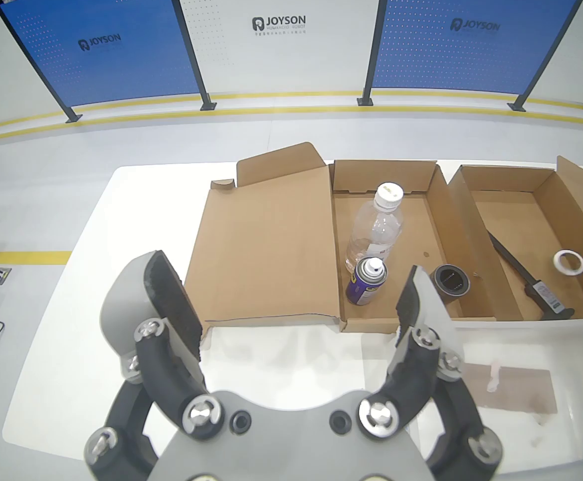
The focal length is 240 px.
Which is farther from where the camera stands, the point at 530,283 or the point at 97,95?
the point at 97,95

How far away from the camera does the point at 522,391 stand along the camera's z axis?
30.7 centimetres

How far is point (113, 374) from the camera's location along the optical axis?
1.137 ft

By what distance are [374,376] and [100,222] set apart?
0.629m

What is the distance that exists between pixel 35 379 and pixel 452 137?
8.500ft

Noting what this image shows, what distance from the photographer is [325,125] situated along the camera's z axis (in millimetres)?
2071

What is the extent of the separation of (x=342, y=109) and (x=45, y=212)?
2.527m

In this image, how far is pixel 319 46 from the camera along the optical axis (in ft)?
6.392

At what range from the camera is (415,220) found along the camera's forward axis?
0.477 metres

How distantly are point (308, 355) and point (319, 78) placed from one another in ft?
8.020

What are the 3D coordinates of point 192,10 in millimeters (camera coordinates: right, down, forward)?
(-740, -1719, 1740)

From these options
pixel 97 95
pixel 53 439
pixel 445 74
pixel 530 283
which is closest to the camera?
pixel 53 439

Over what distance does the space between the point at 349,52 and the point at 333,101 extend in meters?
0.382

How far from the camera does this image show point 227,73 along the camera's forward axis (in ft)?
7.011

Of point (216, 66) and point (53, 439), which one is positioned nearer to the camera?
point (53, 439)

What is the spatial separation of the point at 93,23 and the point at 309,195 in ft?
8.561

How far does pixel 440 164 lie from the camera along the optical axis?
0.566 m

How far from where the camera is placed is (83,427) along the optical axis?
1.004ft

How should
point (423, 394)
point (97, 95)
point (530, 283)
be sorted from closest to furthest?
1. point (423, 394)
2. point (530, 283)
3. point (97, 95)

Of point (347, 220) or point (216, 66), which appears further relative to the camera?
point (216, 66)

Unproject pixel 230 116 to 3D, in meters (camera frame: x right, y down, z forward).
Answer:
(-0.557, -1.132, 2.206)

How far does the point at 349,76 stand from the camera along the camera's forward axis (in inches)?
84.31

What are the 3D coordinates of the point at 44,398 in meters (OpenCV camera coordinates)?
(-0.395, 0.249, 0.327)
